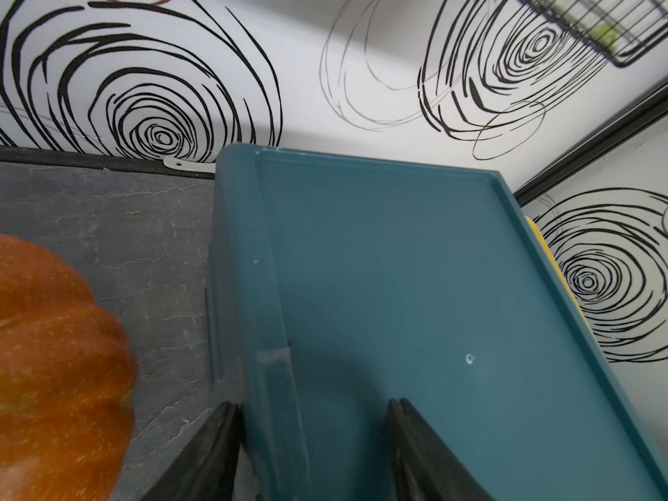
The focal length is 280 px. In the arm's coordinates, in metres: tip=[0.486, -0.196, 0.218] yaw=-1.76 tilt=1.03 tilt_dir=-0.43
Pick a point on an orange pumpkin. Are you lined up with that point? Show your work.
Orange pumpkin: at (26, 368)
Where the gripper would land, going straight down: (312, 412)
Error right in the picture ≈ -0.116 m
Error up in the picture ≈ 0.019 m
Picture right, in the arm's axes = (cos(yaw), sin(yaw)) = (cos(-1.76), sin(-1.76)) = (-0.188, -0.982)
Picture up, in the arm's axes = (-sin(yaw), cos(yaw)) = (0.982, -0.188)
Move = error right * picture right + error up * picture up = -0.116 * (-0.188, -0.982) + 0.019 * (0.982, -0.188) = (0.040, 0.110) m
Target = tip + move = (0.486, -0.196) + (0.040, 0.110) = (0.526, -0.086) m
Distance to move = sqrt(0.040^2 + 0.110^2) = 0.117 m
Lined up (within 0.02 m)? 0.117 >= 0.02, so no
